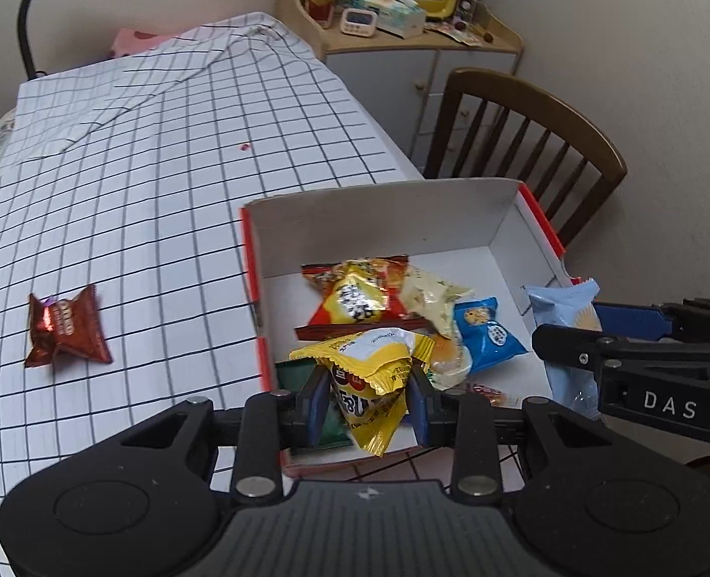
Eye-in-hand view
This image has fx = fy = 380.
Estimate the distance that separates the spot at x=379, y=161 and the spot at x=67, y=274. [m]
0.446

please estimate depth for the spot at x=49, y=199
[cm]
42.7

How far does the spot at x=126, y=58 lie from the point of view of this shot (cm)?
60.8

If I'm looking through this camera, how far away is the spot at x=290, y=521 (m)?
0.053

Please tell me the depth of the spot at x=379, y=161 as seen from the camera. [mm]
514

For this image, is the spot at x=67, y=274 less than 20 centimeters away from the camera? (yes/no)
No.

